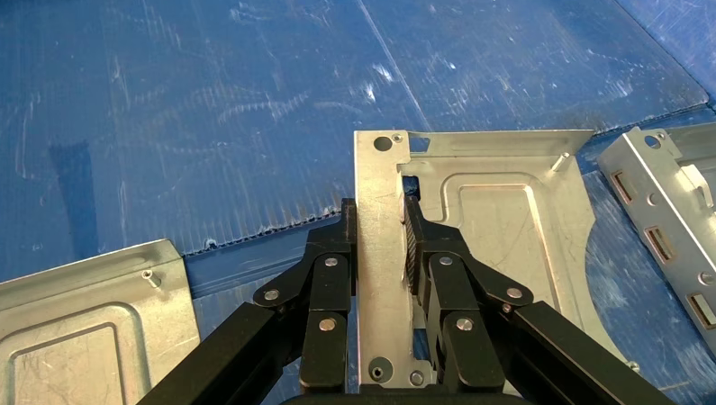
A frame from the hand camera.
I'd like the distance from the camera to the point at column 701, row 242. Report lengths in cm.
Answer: 16.8 cm
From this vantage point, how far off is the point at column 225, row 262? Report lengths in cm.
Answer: 16.7 cm
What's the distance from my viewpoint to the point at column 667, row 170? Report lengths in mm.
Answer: 187 mm
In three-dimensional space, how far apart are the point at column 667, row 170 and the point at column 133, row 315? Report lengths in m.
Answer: 0.245 m
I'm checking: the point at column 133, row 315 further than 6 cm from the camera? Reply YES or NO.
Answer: YES
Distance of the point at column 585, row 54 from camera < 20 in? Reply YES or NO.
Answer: YES
